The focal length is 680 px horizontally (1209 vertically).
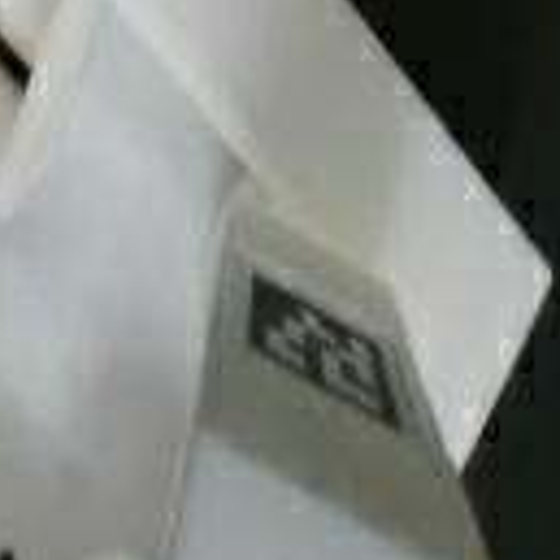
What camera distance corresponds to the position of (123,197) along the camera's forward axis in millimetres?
156

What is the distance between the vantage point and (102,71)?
0.152 meters

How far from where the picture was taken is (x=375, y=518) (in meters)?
0.068

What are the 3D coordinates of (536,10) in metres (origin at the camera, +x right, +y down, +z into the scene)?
(0.057, -0.034, 0.154)

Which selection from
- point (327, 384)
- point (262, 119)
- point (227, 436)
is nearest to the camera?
point (227, 436)

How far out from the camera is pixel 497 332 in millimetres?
133

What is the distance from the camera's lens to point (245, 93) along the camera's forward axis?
0.126 metres

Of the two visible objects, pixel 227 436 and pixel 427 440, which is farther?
pixel 427 440

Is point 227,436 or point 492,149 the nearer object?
point 227,436

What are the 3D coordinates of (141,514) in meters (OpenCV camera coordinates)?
(-0.035, 0.033, 0.170)

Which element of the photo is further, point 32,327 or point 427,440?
point 32,327

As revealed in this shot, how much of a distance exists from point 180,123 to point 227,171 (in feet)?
0.041

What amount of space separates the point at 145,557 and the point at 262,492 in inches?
4.54

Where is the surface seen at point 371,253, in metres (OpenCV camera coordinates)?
(0.017, -0.003, 0.130)

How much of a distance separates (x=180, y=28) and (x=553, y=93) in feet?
0.285

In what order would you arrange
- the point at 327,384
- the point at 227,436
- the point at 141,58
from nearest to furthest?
the point at 227,436 → the point at 327,384 → the point at 141,58

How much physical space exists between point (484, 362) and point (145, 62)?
8.0 centimetres

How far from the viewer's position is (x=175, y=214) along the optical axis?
0.157 metres

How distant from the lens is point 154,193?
0.513 ft

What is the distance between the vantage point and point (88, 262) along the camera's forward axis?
15.9 centimetres

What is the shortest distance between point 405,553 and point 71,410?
116 millimetres

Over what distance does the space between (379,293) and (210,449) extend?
0.214ft

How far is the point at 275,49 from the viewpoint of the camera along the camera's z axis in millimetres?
124
